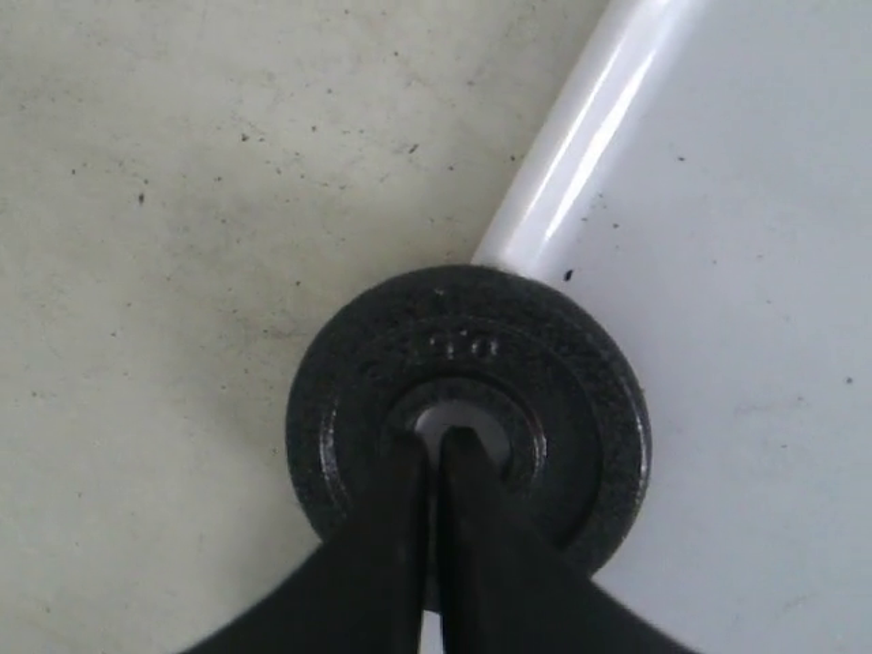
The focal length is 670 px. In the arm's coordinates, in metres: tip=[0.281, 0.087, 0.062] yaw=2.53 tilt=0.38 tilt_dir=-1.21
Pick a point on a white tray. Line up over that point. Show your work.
White tray: pixel (763, 245)
Where the gripper would land: (485, 402)
Error right in the image ≈ 0.061 m
Error up in the image ≈ 0.039 m
Image right, in the arm's axes = (cos(yaw), sin(yaw)) = (cos(2.53), sin(2.53)) = (-0.819, 0.574)
Image up, in the arm's axes = (-sin(yaw), cos(yaw)) = (-0.574, -0.819)
Move = error right * image right + error up * image up = 0.061 * (-0.819, 0.574) + 0.039 * (-0.574, -0.819) = (-0.072, 0.003) m
New position = tip + move = (0.281, 0.087) + (-0.072, 0.003) = (0.209, 0.090) m
Distance to move = sqrt((-0.072)^2 + 0.003^2) = 0.072 m
Already lined up (within 0.02 m)? 0.072 >= 0.02, so no
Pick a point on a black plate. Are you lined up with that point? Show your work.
Black plate: pixel (545, 369)
Where the gripper would land: (485, 402)
Error right in the image ≈ 0.014 m
Error up in the image ≈ 0.008 m
Image right, in the arm's axes = (cos(yaw), sin(yaw)) = (cos(2.53), sin(2.53)) = (-0.819, 0.574)
Image up, in the arm's axes = (-sin(yaw), cos(yaw)) = (-0.574, -0.819)
Move = error right * image right + error up * image up = 0.014 * (-0.819, 0.574) + 0.008 * (-0.574, -0.819) = (-0.016, 0.001) m
New position = tip + move = (0.281, 0.087) + (-0.016, 0.001) = (0.265, 0.088) m
Distance to move = sqrt((-0.016)^2 + 0.001^2) = 0.016 m
Lined up (within 0.02 m)? 0.016 < 0.02, so yes
